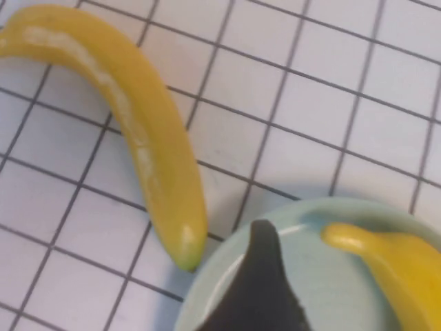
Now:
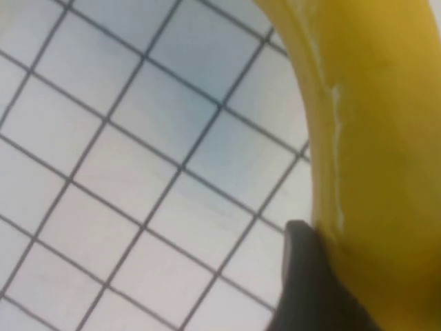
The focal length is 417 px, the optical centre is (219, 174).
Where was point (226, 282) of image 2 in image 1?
out of view
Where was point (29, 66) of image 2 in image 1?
out of view
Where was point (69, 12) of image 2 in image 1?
out of view
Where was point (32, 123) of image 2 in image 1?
out of view
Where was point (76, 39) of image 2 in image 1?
out of view
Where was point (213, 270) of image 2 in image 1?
out of view
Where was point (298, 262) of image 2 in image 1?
on the gripper
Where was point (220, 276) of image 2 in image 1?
out of view
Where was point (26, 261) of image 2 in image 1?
out of view
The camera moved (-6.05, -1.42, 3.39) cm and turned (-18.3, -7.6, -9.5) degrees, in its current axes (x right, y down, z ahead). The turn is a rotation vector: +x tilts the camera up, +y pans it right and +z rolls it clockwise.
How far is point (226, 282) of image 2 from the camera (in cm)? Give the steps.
Match in image 1: out of view, so can't triangulate
Depth ≈ 24.5 cm
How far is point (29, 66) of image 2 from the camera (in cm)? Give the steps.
Match in image 1: out of view, so can't triangulate
Depth ≈ 24.9 cm
